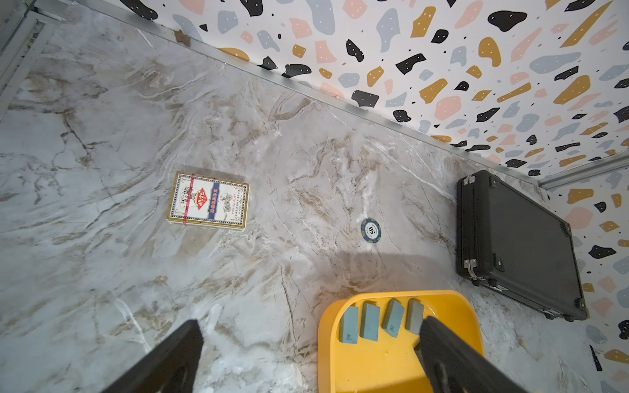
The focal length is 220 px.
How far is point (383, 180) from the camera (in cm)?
41.7
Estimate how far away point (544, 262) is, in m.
0.43
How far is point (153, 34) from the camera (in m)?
0.33
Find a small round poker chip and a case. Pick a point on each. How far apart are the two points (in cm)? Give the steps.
Small round poker chip: pixel (370, 227), depth ≈ 37.4 cm
Case: pixel (514, 240), depth ≈ 41.5 cm
Gap in the image plane ≈ 28.5 cm
Depth gap = 41.5 - 37.4 = 4.1 cm
Straight-line distance = √(gap in the image plane² + depth gap²) = √(28.5² + 4.1²) = 28.8 cm
